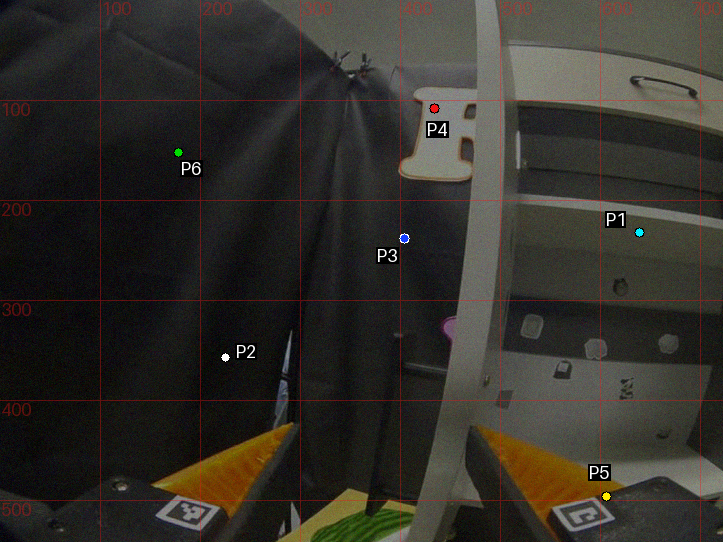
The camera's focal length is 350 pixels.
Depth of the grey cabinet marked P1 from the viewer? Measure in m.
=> 0.369 meters
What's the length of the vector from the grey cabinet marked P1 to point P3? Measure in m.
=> 0.486 meters
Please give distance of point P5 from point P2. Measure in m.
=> 0.559 meters
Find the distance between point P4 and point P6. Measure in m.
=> 0.626 meters
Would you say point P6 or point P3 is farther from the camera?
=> point P3
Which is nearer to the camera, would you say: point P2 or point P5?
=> point P5
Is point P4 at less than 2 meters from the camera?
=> yes
